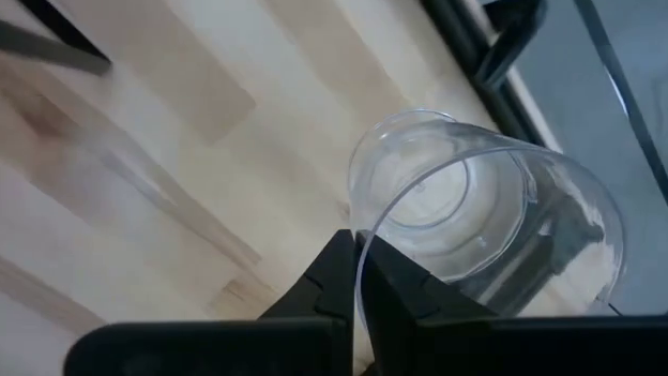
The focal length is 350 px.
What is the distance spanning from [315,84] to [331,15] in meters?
0.048

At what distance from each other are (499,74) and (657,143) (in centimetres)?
183.9

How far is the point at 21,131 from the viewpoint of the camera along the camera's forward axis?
20.0cm

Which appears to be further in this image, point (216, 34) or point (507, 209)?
point (216, 34)

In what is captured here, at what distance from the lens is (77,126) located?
0.209m

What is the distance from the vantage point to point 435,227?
17.9 centimetres

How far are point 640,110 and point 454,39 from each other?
1.715 m

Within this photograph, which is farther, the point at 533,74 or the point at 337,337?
the point at 533,74

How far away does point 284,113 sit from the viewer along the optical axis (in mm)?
247

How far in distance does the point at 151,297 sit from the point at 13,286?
7.8cm

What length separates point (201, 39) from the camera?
8.71 inches

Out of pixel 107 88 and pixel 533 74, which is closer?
pixel 107 88

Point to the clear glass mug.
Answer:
(471, 202)

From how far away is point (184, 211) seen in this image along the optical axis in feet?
0.782

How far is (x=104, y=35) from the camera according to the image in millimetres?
204

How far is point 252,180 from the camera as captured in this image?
0.249m

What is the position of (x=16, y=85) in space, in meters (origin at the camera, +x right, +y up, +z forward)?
(-0.181, 0.059, 0.196)

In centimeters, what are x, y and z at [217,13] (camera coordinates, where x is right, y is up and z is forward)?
(-7.4, 11.2, 22.1)
